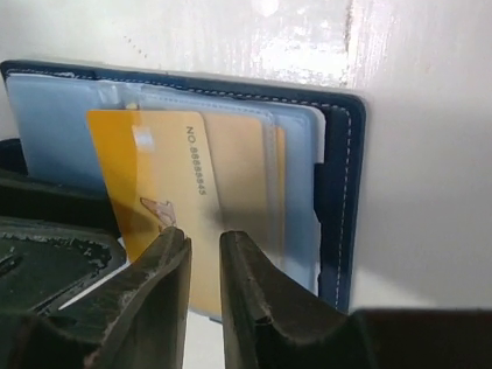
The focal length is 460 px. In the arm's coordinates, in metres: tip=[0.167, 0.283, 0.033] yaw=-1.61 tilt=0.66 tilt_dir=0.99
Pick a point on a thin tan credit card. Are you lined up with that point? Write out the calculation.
Thin tan credit card: pixel (153, 153)
Where the gripper would land, going straight down: (228, 217)
Offset right in the picture ≈ -0.032 m
Offset up in the picture ≈ 0.017 m
Picture right, in the arm's axes = (cos(yaw), sin(yaw)) = (cos(-1.61), sin(-1.61)) = (-0.039, -0.999)
Picture up, in the arm's axes = (-sin(yaw), cos(yaw)) = (0.999, -0.039)
Move = offset right * picture right + offset up * picture up = -0.032 * (-0.039, -0.999) + 0.017 * (0.999, -0.039) = (0.018, 0.031) m
New position = tip + move = (0.167, 0.283) + (0.018, 0.031) = (0.185, 0.314) m
Distance to move = sqrt(0.018^2 + 0.031^2) = 0.036 m
Lined up (within 0.02 m)? 0.036 >= 0.02, so no
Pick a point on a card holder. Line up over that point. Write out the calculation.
Card holder: pixel (335, 174)
Where the gripper would land, going straight down: (228, 217)
Offset right in the picture ≈ 0.033 m
Offset up in the picture ≈ 0.025 m
Picture right, in the arm's axes = (cos(yaw), sin(yaw)) = (cos(-1.61), sin(-1.61)) = (-0.039, -0.999)
Picture up, in the arm's axes = (-sin(yaw), cos(yaw)) = (0.999, -0.039)
Move = offset right * picture right + offset up * picture up = 0.033 * (-0.039, -0.999) + 0.025 * (0.999, -0.039) = (0.024, -0.034) m
New position = tip + move = (0.167, 0.283) + (0.024, -0.034) = (0.191, 0.249) m
Distance to move = sqrt(0.024^2 + (-0.034)^2) = 0.042 m
Lined up before the move (within 0.02 m)? 0.042 >= 0.02, so no
